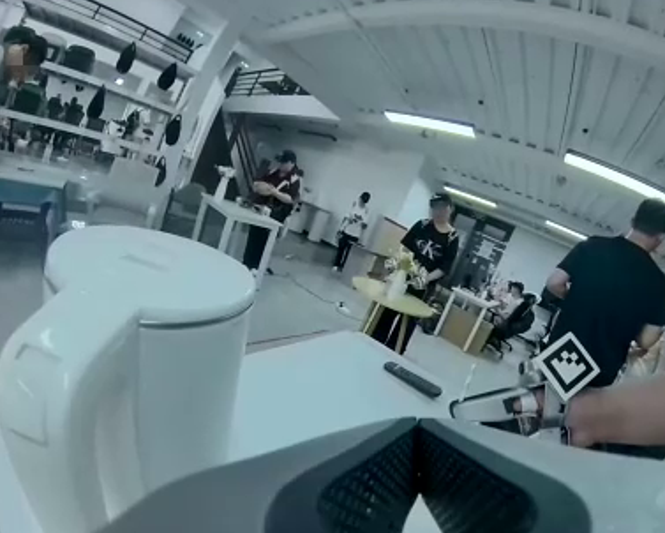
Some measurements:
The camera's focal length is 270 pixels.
how far away is point (487,165) from the camera in this shot
Answer in a sentence.
Answer: From the lens, point (487,165) is about 3.56 m away.
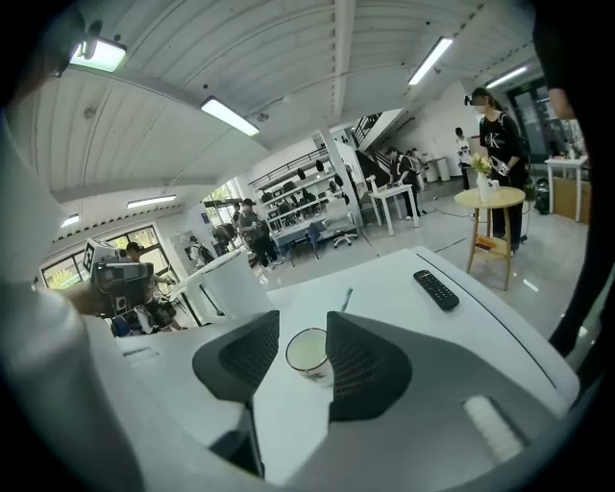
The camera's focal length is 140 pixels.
how far away is point (201,159) from the camera in this shot
Answer in a sentence.
Answer: From the lens, point (201,159) is about 2.48 m away.
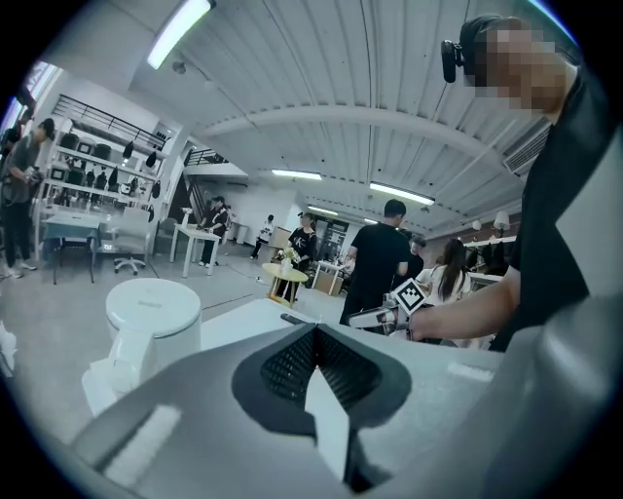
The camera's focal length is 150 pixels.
how far away is point (401,165) from the camera in this shot
Answer in a sentence.
Answer: From the lens, point (401,165) is about 2.07 m away.
